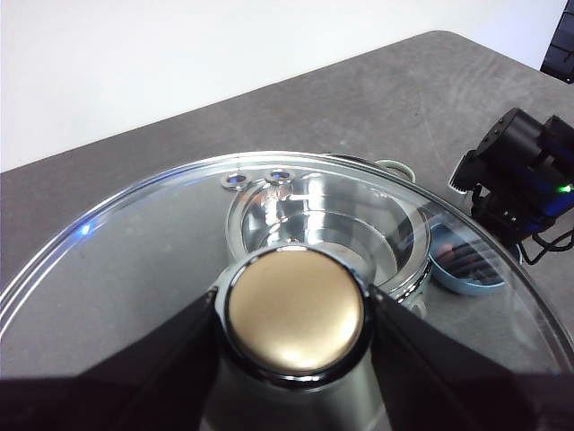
| the point at (505, 90) z-depth | 901 mm |
| the point at (105, 111) → the point at (445, 68) length | 764 mm |
| farther from camera (the point at (105, 111) vs the point at (445, 68)) | the point at (445, 68) |
